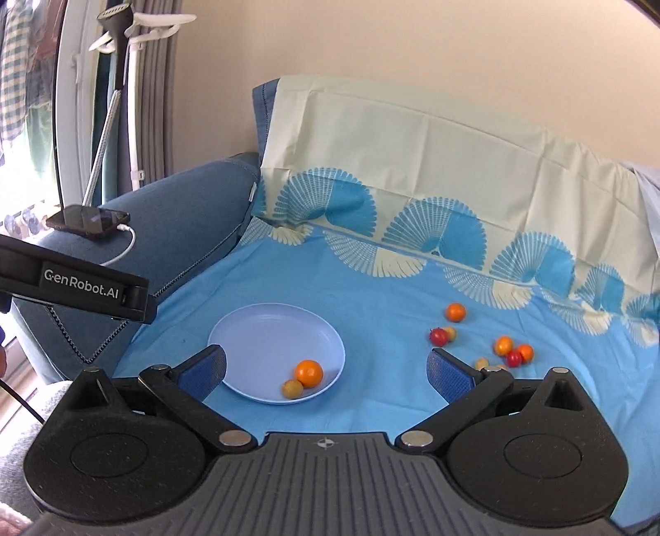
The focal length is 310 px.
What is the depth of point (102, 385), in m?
0.069
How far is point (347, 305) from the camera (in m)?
0.563
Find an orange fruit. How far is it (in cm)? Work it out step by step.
Position in the image: (308, 373)
Edges: (298, 363), (319, 383)
Size in pixels = sqrt((319 - 298)**2 + (383 - 363)**2) = 29 px
Actual size ~ 3.7 cm
Depth = focal length * actual size / size in pixels = 310 * 3.7 / 29 = 39.6 cm
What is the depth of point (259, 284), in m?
0.573
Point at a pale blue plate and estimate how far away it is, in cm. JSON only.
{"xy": [264, 339], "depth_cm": 45.2}
